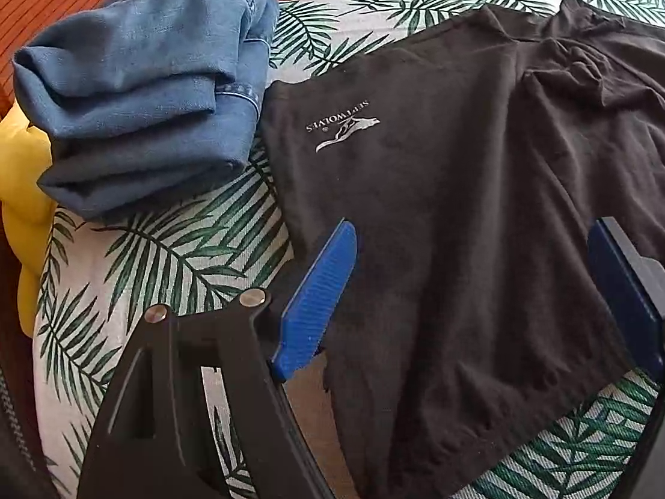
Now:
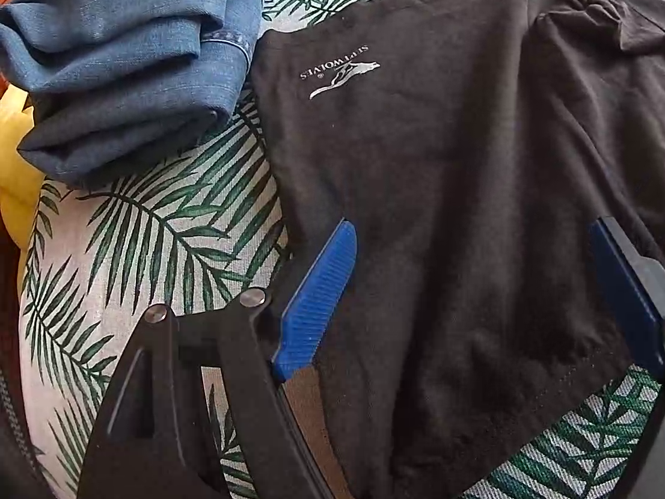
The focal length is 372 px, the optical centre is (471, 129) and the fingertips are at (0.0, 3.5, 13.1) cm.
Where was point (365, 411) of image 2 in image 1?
[368, 422]
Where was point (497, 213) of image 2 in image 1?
[484, 258]
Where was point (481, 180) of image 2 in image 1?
[470, 228]
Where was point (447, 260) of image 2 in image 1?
[440, 298]
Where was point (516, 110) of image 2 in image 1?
[502, 163]
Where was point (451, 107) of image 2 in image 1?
[443, 160]
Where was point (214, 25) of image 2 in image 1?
[227, 80]
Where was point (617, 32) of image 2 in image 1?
[598, 89]
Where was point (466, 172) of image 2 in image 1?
[457, 222]
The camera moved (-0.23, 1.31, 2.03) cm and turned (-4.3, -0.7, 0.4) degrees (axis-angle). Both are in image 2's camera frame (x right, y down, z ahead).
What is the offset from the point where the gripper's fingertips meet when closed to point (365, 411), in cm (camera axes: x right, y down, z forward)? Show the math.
In image 1: (368, 422)
Lens distortion: too large to triangulate
Estimated depth ≈ 8.1 cm
Right of the camera ≈ -3.1 cm
Down from the camera ≈ 8.1 cm
From the fingertips = (right, down, depth) - fingertips = (-3.1, 8.1, 8.1) - (0.0, 3.5, 13.1) = (-3.1, 4.6, -5.0) cm
Is that point where the fingertips would close? no
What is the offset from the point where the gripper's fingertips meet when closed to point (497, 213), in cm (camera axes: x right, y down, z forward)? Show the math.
In image 1: (484, 258)
Lens distortion: too large to triangulate
Estimated depth ≈ 13.0 cm
Right of the camera = (x - centre x) * depth / focal length = (497 - 471) * 13.0 / 372 = 0.9 cm
Down from the camera = (y - centre y) * depth / focal length = (213 - 129) * 13.0 / 372 = 2.9 cm
From the fingertips = (right, down, depth) - fingertips = (0.9, 2.9, 13.0) - (0.0, 3.5, 13.1) = (0.9, -0.6, -0.1) cm
Is that point where the fingertips would close? yes
